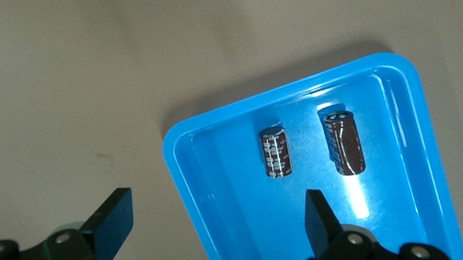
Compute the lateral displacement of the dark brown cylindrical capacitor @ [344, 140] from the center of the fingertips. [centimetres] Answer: 11.6 centimetres to the right
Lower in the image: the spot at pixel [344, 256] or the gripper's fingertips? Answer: the spot at pixel [344, 256]
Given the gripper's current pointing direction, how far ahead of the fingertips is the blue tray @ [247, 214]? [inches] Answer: 6.9 inches
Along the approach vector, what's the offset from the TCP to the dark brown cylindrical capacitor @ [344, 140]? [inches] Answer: 5.1 inches
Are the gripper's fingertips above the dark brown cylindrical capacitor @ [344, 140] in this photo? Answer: no
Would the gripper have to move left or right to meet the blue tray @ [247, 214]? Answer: right
